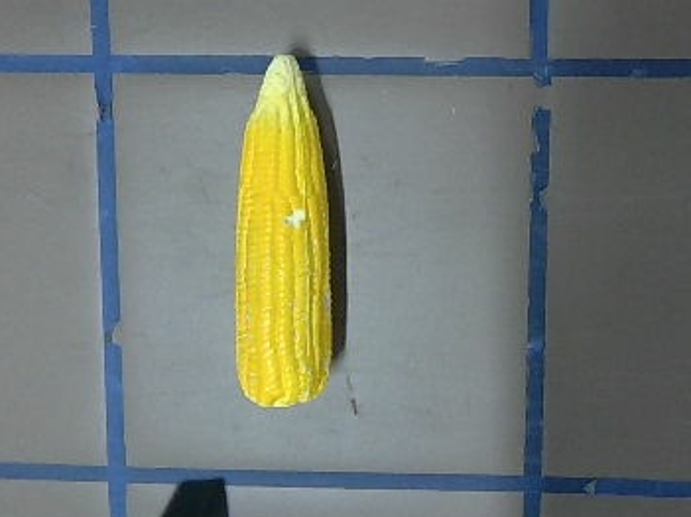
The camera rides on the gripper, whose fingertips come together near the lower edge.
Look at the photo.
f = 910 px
> how far forward must the claw go to be level with the corn cob at (280,225)
[centimeters]
31.3 cm
> In order to align with the corn cob at (280,225), should the arm translate left or right?
left
